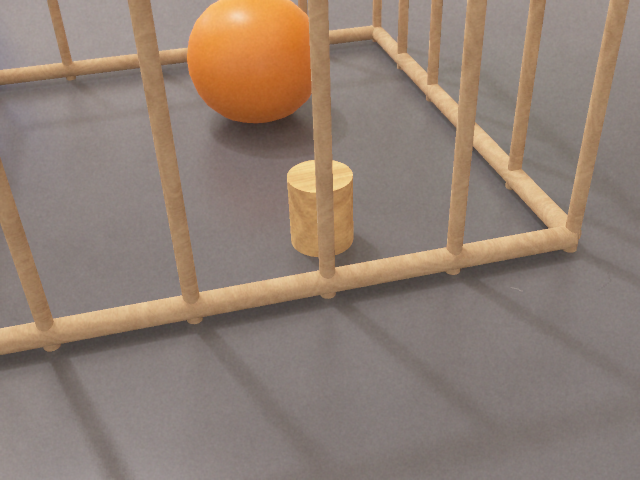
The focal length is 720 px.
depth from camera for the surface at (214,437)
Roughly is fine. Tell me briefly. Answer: Looks like 22 cm.
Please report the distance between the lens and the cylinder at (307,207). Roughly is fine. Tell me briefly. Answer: Approximately 29 cm.
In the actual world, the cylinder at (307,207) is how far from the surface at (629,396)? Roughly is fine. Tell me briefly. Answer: Roughly 13 cm in a straight line.
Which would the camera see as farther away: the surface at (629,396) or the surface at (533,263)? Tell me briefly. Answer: The surface at (533,263) lies farther out.
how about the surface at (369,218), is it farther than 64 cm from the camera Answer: Nope
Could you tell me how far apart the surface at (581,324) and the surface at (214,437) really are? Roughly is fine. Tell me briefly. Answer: Straight line: 14 cm.
